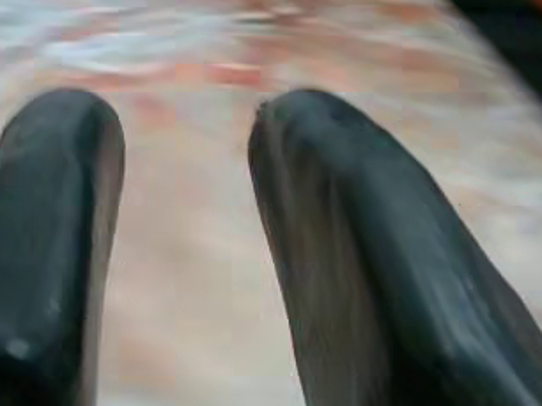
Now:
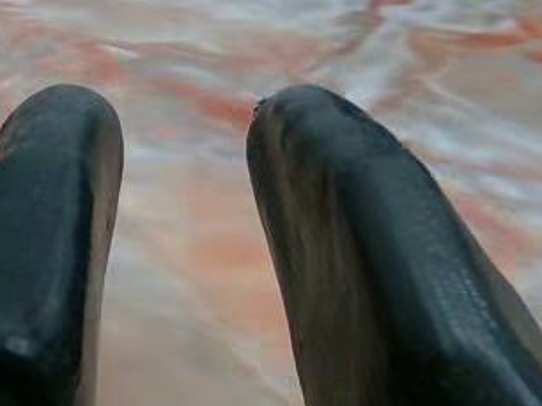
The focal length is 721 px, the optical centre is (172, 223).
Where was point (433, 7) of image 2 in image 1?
[99, 52]
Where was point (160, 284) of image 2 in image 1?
out of view
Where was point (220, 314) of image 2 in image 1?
out of view
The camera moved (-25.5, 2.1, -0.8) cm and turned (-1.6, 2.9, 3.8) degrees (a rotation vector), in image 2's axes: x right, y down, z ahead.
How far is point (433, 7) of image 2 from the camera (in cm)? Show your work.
In image 1: (99, 52)
Lens distortion: small
Without the rotation = (99, 52) rotated by (1.6, -2.9, -3.8) degrees = (49, 36)
Shift in x = 49 - 433 = -384 px
Pixels from centre = 49 - 172 = -123 px
Depth = (focal length · move right - pixels from centre · move ahead) / shift = (721 · (-25.5) - (-123) · (-0.8)) / (-384) = (-18385.5 - 98.4) / (-384) = -18483.9 / (-384) = 48.1 cm
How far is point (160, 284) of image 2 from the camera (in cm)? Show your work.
In image 1: out of view, so can't triangulate
Depth by eye ≈ 24.2 cm
